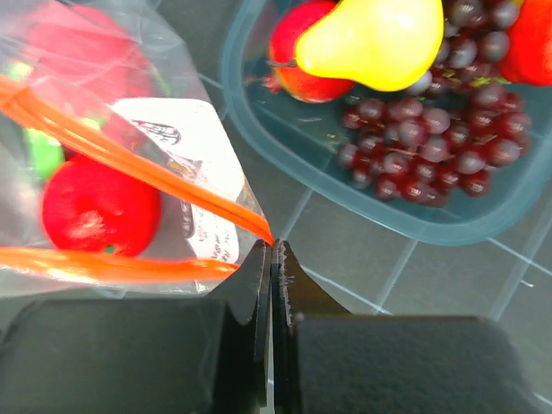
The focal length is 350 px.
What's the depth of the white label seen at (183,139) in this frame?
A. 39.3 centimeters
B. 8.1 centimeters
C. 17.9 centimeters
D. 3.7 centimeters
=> C.
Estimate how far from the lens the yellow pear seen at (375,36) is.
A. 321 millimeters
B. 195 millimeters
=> B.
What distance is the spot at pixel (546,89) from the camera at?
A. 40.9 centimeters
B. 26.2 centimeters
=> B.
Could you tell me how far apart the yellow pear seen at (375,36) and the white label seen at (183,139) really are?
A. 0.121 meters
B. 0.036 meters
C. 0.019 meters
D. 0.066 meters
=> A.
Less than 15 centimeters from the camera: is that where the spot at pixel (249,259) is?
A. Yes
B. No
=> A.
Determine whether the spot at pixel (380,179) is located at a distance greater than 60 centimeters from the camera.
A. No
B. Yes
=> A.
